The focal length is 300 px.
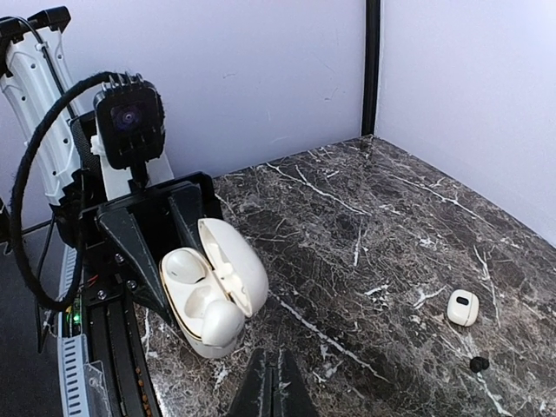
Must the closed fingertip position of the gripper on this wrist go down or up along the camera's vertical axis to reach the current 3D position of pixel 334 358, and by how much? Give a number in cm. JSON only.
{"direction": "down", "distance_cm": 12.2}

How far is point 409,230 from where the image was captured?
48.0 centimetres

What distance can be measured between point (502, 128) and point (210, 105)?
2.119 feet

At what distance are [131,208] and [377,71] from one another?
0.809 meters

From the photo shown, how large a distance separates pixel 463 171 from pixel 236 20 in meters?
0.630

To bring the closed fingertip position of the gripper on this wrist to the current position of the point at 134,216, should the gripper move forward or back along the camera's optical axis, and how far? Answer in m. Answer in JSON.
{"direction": "forward", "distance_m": 0.082}

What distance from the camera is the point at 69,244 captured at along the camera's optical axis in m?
0.371

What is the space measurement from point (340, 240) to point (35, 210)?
2.157 feet

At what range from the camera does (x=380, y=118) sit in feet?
2.683

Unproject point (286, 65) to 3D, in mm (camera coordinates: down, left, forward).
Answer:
(-348, -40, 665)

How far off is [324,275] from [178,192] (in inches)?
11.53

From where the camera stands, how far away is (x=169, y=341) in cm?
33.9

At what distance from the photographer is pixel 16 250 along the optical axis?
0.110 m

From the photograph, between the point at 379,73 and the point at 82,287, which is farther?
the point at 379,73

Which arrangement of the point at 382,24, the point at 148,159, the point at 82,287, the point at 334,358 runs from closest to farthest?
the point at 148,159 < the point at 334,358 < the point at 82,287 < the point at 382,24

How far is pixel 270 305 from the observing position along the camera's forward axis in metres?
0.382

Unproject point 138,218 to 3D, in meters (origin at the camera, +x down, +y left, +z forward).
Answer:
(0.006, 0.084, 0.178)

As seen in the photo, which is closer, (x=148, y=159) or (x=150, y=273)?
(x=150, y=273)

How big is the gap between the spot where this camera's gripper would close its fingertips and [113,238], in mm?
111

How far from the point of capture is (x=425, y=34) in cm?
56.8

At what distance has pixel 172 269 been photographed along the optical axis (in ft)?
0.399

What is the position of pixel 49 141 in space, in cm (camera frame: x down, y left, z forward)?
(-7.3, 23.5, 25.2)

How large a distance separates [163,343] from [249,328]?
0.113 m

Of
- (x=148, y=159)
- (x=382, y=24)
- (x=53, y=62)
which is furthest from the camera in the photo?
(x=382, y=24)

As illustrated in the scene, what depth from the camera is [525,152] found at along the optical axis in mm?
447

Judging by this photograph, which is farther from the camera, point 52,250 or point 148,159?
point 52,250

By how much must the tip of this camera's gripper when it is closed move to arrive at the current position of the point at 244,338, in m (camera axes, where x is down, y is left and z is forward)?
(0.107, 0.031, 0.250)
